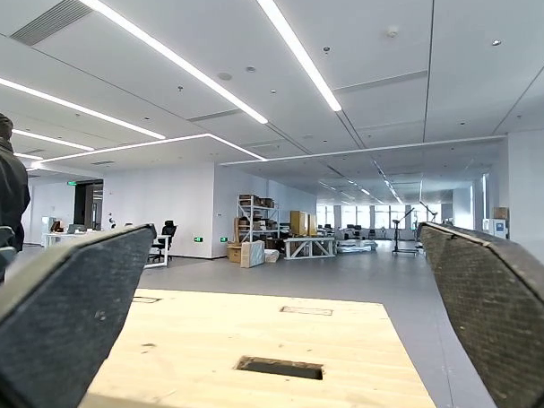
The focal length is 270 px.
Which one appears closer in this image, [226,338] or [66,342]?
[66,342]

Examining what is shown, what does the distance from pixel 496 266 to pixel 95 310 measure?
0.322ft

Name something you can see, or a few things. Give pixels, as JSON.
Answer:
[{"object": "seat board", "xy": [253, 366]}]

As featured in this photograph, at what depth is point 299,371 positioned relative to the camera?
0.397 metres

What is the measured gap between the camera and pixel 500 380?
0.202 ft

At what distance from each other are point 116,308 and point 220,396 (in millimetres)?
345

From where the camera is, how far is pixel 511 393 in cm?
5.9

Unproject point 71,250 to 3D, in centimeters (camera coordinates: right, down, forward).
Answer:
(-4.6, 1.1, 6.4)

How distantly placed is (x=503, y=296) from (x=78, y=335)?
97mm

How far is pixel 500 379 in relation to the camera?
0.062 metres

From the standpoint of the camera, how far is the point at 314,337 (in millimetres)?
510

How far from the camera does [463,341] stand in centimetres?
7.2

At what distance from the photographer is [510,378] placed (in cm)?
5.9

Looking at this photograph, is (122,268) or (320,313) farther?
(320,313)

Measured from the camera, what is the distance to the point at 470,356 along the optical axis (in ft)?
0.229

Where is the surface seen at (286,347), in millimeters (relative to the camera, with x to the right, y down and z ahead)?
(26, 255, 473)

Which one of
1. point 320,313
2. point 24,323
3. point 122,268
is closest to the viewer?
point 24,323
